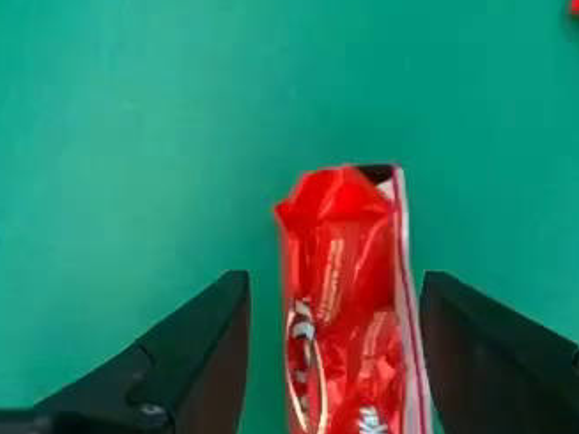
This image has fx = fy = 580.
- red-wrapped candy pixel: (344, 337)
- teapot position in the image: Teapot not visible
